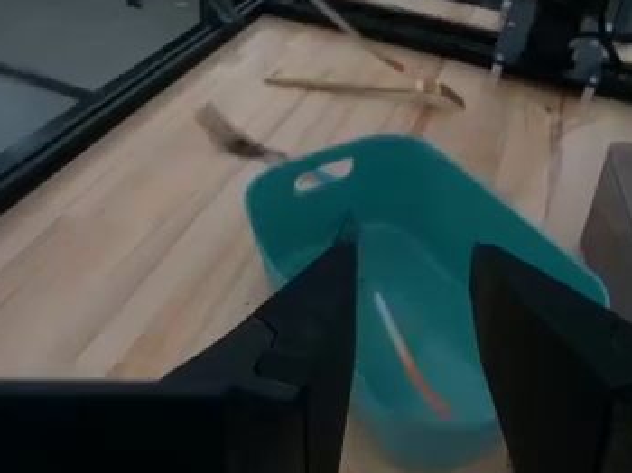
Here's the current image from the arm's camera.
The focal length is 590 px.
**Question:** If the teal tray at (423, 210) were pushed directly away from the centre of the photo, which way would it move in the image, right or left?
**Answer:** Right.

**Question:** If you stood in front of the camera looking at it, would the teal tray at (423, 210) be on your right?
**Answer:** No.

